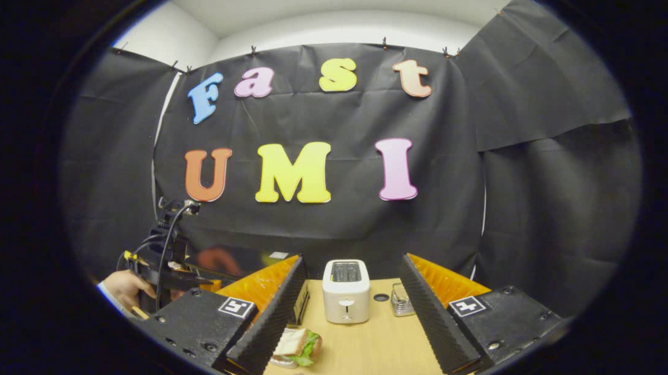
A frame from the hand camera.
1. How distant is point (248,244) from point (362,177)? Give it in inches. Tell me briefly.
Point (248,244) lies at a distance from point (362,177) of about 25.7 in.
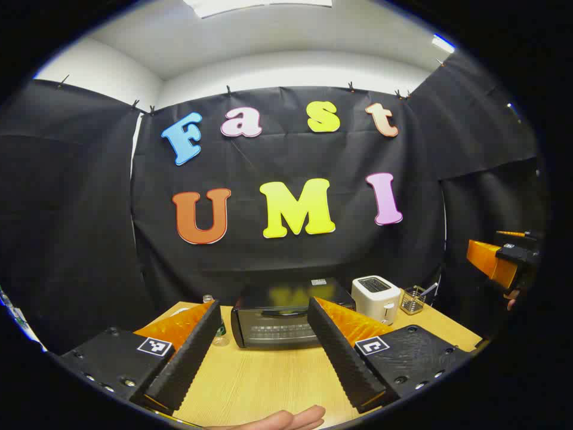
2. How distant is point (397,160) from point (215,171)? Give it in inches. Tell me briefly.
Point (397,160) lies at a distance from point (215,171) of about 37.0 in.
